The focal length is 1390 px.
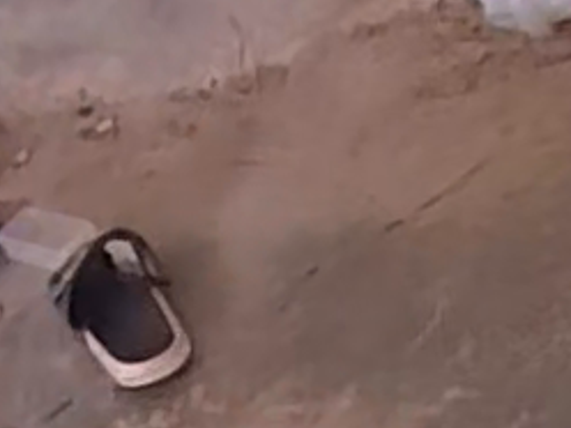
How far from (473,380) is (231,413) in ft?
0.778

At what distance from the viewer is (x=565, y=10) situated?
5.419 ft

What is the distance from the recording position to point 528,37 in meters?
1.691

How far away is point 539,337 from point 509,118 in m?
0.353

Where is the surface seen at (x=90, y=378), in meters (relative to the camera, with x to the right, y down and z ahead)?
(-0.195, 0.168, 1.452)

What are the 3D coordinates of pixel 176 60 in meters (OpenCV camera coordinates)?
(-0.135, -0.192, 1.810)

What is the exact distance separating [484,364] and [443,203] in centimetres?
25.1

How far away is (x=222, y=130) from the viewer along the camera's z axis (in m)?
1.800

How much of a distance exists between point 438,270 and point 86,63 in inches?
24.59

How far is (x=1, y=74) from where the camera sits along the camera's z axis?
1842mm

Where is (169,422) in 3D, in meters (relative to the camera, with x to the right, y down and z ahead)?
(-0.111, 0.202, 1.373)

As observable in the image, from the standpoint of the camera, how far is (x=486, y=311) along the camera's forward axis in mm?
1350

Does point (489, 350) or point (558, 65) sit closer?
point (489, 350)

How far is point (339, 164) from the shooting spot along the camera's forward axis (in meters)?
1.624

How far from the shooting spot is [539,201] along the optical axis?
1441 mm

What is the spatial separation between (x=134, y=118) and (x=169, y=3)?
6.76 inches

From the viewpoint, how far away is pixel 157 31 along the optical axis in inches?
70.47

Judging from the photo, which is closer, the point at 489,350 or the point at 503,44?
the point at 489,350

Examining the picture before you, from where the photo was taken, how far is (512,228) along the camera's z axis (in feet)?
4.692

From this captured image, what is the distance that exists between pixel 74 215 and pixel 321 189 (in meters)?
0.301
